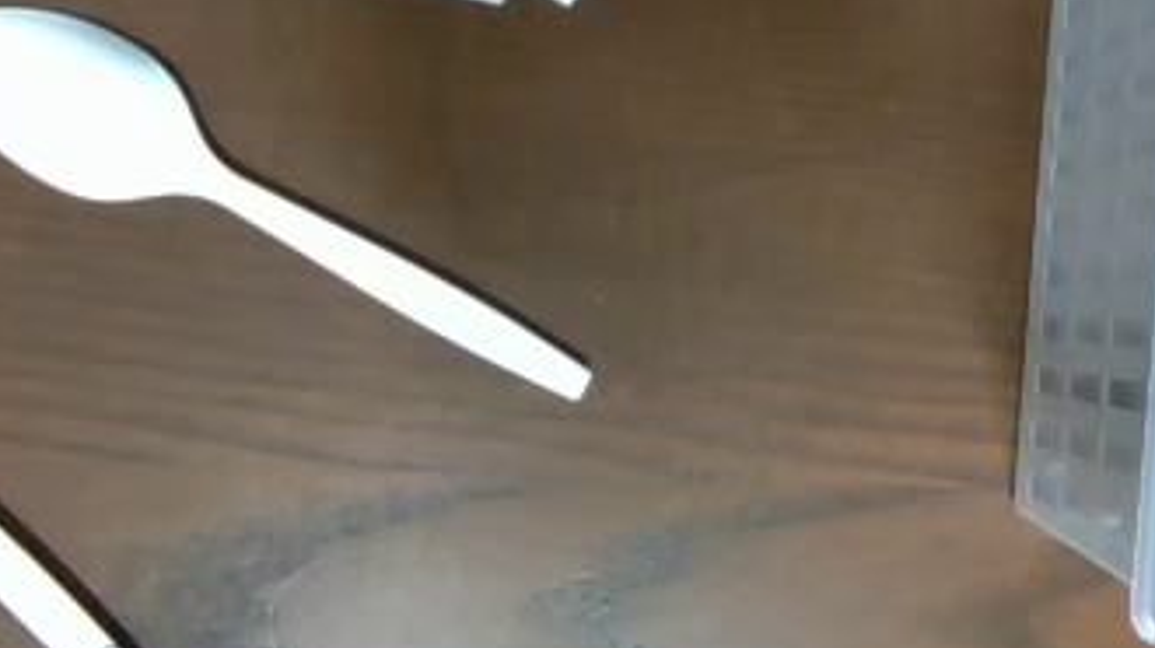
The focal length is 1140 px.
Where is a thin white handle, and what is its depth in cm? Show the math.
Pixel: (369, 267)
Endpoints: (214, 186), (585, 383)
Apparent span = sqrt((585 - 214)^2 + (383 - 186)^2) = 420 px
Physical span: about 10.0 cm
Depth = focal length * physical span / apparent span = 1140 * 10.0 / 420 = 27.1 cm
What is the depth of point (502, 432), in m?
0.281
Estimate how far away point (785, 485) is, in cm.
29.3
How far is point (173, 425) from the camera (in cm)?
26.9
